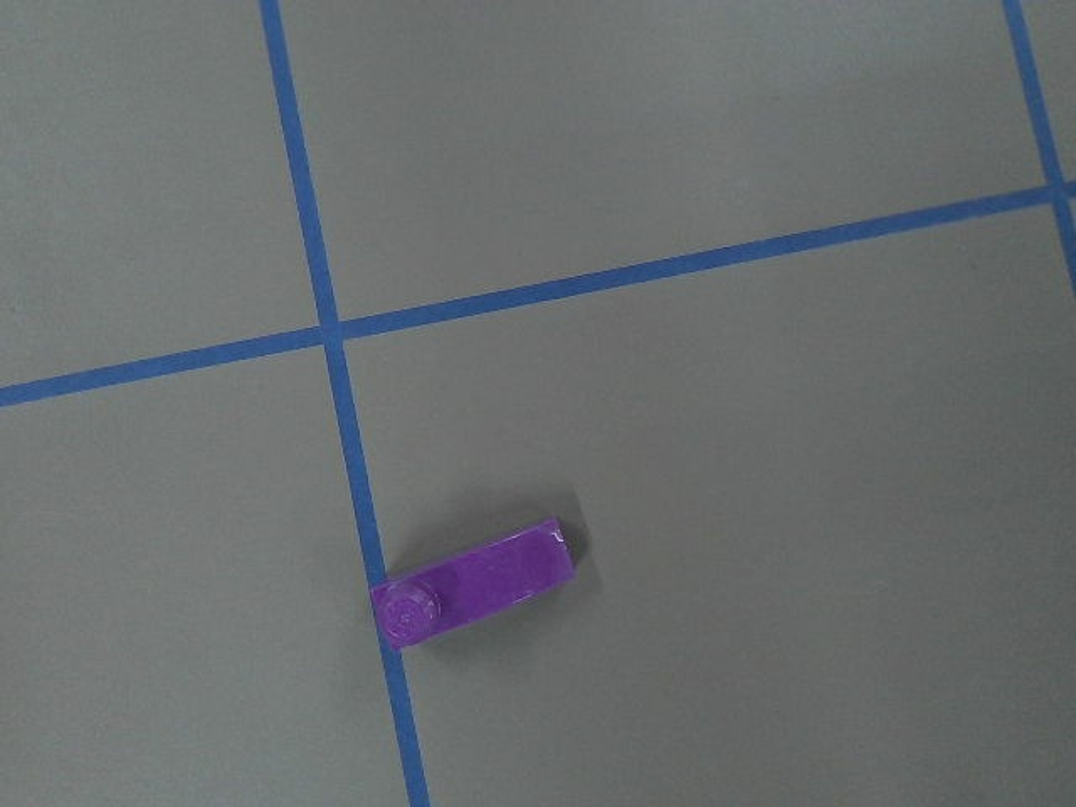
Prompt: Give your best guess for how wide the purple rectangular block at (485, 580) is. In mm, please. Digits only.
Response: 31

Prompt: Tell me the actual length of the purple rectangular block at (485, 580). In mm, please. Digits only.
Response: 95

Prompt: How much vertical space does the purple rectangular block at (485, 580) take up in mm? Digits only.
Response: 56

